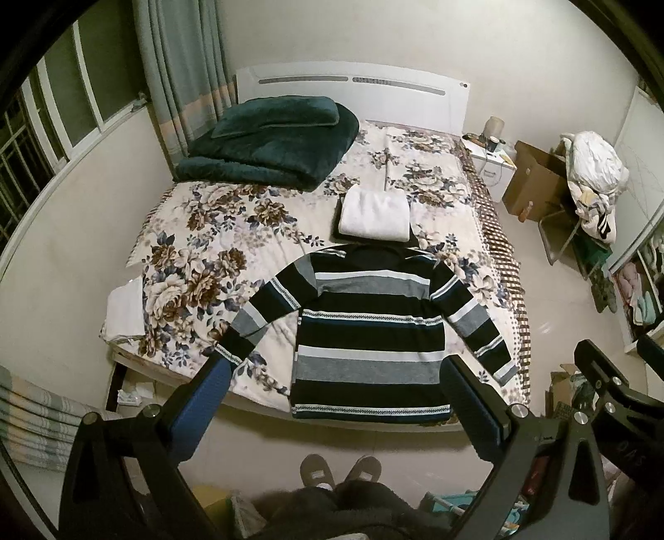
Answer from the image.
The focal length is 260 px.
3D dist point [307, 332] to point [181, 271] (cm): 54.4
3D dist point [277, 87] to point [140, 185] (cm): 121.8
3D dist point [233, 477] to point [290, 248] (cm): 103.1
